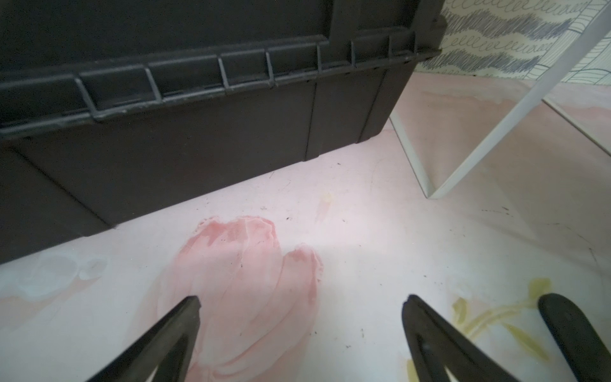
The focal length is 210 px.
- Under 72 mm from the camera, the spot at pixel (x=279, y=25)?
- nope
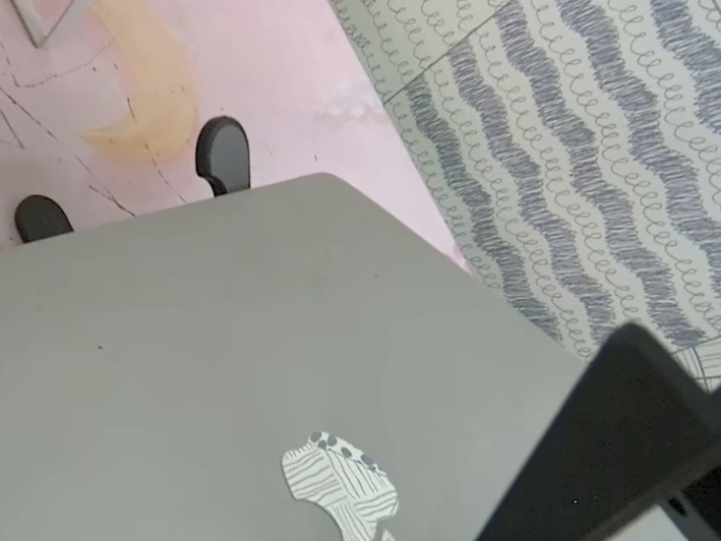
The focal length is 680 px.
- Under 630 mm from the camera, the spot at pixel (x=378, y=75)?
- nope
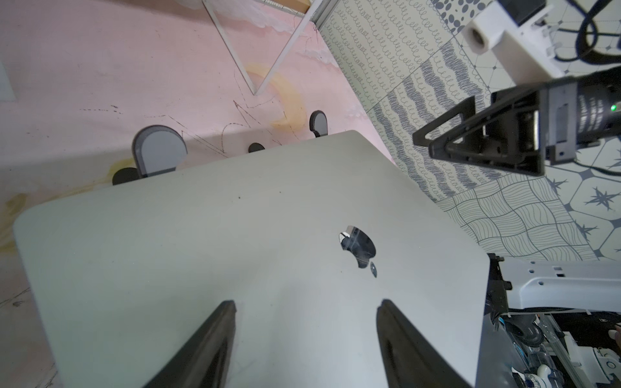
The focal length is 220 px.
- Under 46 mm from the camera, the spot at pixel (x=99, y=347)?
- nope
